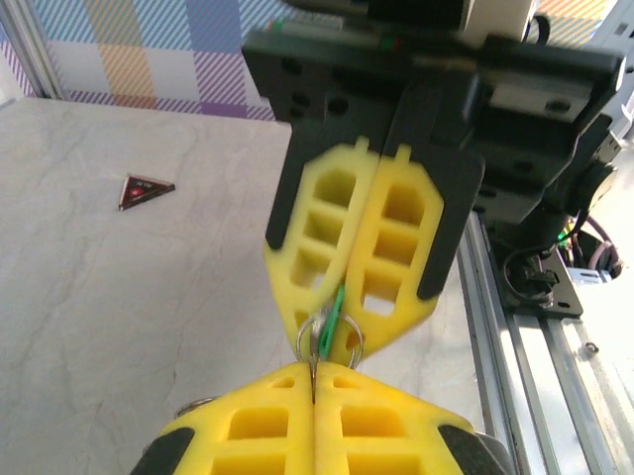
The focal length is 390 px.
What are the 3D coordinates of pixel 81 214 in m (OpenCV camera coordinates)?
(-0.263, -0.028, 0.442)

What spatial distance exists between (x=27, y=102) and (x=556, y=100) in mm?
803

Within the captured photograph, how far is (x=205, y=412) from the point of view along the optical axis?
6.9 cm

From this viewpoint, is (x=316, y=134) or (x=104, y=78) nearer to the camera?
(x=316, y=134)

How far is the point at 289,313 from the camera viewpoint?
0.110 m

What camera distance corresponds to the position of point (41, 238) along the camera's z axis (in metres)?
0.408

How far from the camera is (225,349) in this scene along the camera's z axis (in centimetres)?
32.0

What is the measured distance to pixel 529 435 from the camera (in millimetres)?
275

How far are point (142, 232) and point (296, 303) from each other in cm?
36.2

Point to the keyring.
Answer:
(327, 341)

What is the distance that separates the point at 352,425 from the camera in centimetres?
7.2

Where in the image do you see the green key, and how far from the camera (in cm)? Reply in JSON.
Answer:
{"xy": [334, 315], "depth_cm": 10.4}

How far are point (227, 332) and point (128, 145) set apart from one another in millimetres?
366

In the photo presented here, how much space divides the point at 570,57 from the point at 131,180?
1.578 ft

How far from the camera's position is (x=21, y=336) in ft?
1.053

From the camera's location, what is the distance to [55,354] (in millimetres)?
310

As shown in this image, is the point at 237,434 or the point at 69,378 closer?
the point at 237,434

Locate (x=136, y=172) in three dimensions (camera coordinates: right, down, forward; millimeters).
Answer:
(-230, -87, 509)

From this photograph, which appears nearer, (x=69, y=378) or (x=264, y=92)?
(x=264, y=92)
